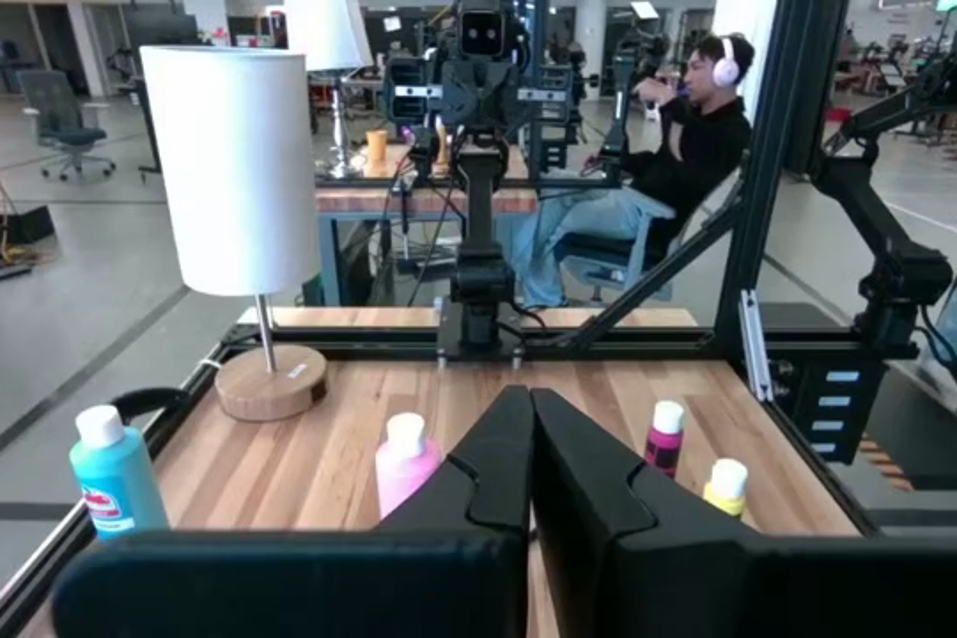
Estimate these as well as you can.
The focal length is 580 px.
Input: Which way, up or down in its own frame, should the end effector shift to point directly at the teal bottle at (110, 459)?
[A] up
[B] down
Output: B
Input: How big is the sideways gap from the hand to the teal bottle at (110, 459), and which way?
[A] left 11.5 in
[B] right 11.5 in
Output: A
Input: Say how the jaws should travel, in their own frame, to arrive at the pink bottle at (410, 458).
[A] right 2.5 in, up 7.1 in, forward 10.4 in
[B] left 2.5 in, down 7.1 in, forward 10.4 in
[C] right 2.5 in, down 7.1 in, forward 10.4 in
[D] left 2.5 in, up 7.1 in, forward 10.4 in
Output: B
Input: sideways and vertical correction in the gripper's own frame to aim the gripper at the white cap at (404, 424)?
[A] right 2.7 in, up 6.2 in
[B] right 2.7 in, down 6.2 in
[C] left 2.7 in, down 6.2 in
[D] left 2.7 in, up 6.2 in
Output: C
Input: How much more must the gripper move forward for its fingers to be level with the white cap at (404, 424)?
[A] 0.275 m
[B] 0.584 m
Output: A
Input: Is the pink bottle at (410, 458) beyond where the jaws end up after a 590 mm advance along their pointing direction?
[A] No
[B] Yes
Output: A
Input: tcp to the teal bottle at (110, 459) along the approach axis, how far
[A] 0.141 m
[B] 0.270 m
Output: B
